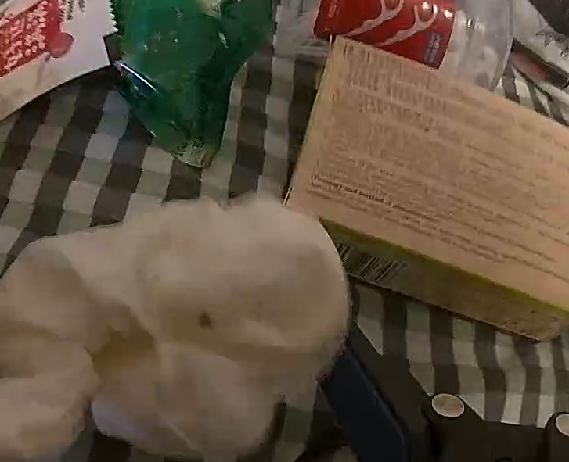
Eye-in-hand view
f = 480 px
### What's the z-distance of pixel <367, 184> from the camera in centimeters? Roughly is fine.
13 centimeters.

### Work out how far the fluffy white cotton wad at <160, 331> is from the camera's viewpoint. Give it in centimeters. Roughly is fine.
9 centimeters.

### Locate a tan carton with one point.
<458, 175>

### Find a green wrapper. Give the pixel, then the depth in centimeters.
<184, 66>, 14 centimeters

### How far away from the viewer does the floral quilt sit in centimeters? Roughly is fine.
No floral quilt in view, so I can't say.

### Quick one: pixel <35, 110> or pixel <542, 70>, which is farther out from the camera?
Pixel <542, 70>.

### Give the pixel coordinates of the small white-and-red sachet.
<35, 42>

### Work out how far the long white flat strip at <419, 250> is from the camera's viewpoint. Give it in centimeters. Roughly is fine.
I can't spot any long white flat strip.

